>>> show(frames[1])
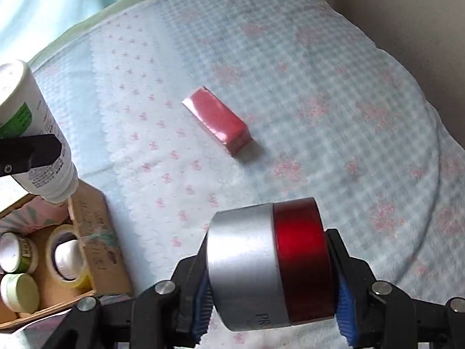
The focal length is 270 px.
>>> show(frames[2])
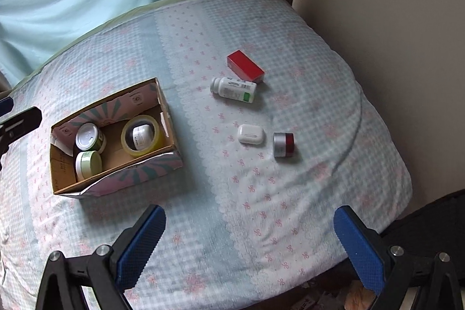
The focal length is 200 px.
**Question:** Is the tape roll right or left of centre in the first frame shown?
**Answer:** Left.

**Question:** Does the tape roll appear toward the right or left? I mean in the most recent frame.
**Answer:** Left.

